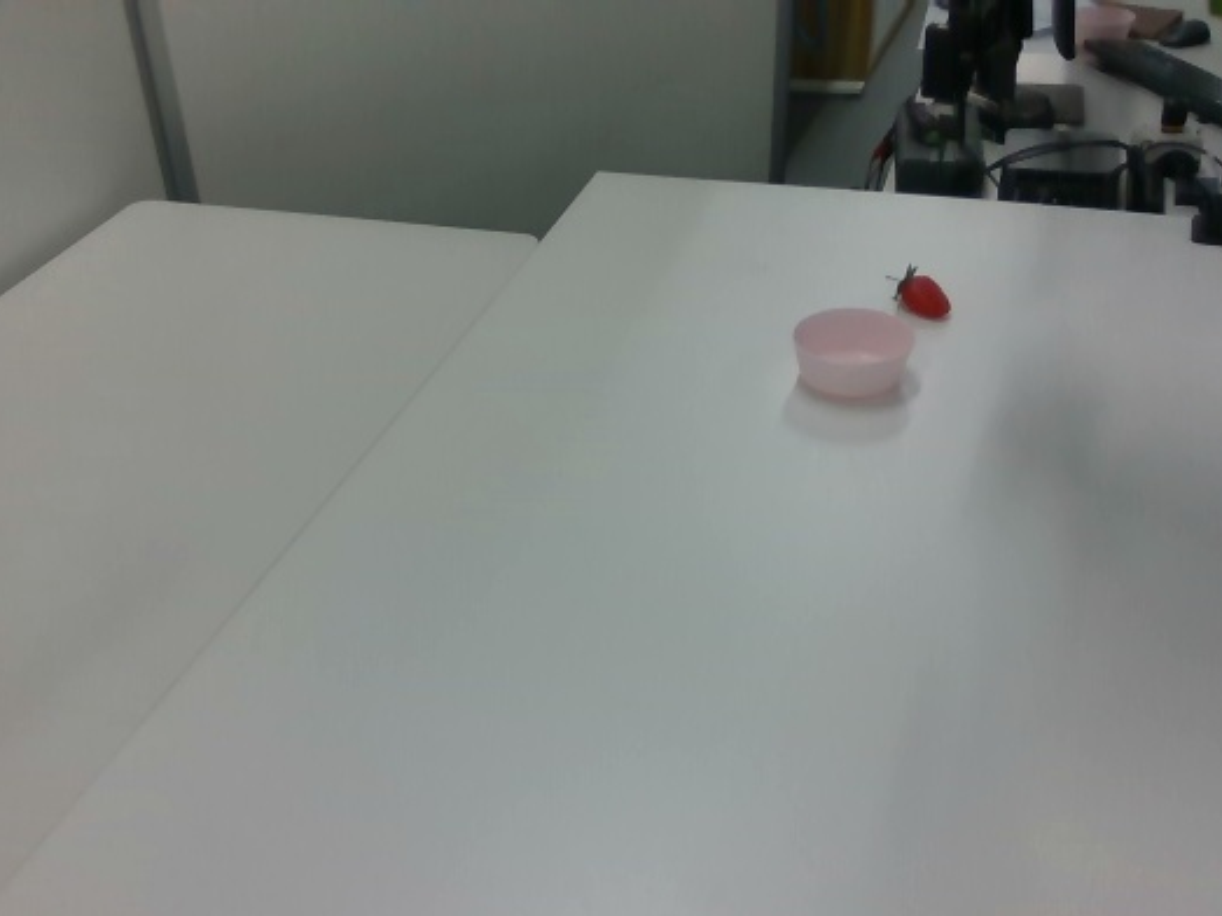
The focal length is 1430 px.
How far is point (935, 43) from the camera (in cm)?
116.3
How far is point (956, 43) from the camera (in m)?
1.16
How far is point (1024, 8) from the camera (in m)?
1.23
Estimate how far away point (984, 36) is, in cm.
117.9
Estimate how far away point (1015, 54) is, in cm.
125.1
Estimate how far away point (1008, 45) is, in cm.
124.5
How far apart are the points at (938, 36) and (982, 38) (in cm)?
4.8
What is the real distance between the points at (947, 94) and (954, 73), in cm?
1.7
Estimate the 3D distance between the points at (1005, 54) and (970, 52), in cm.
7.9
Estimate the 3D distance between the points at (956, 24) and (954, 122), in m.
0.08
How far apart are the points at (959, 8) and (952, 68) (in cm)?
5.1
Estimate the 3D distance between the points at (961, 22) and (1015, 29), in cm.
7.4
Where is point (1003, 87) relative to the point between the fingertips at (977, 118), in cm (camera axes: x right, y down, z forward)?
2.8, -3.2, 1.6
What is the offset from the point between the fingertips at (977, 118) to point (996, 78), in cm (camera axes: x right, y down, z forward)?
2.2, -4.0, 1.5
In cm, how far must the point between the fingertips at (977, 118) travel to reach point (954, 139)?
4.9
